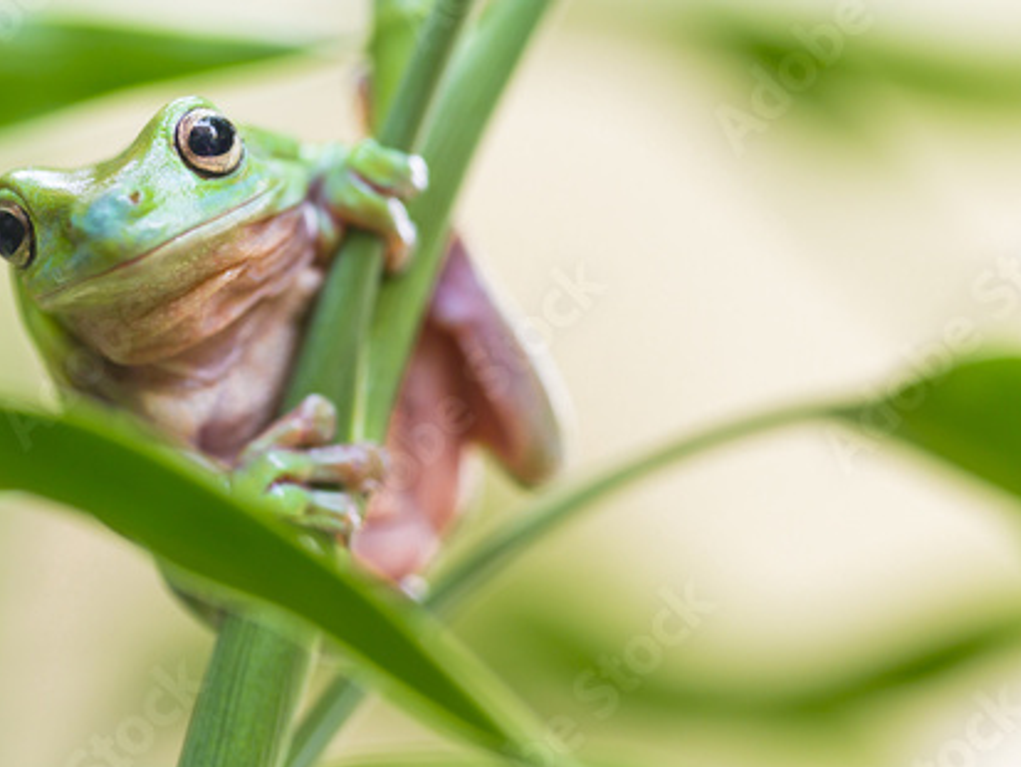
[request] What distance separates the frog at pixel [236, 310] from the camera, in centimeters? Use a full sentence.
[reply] The z-distance from the camera to the frog at pixel [236, 310] is 26.5 cm.
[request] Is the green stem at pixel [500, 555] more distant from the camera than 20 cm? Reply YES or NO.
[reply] YES
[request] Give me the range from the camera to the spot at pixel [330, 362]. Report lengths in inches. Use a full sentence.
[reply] The camera sees the spot at pixel [330, 362] at a depth of 9.2 in.
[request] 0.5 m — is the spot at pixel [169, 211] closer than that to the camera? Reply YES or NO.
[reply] YES
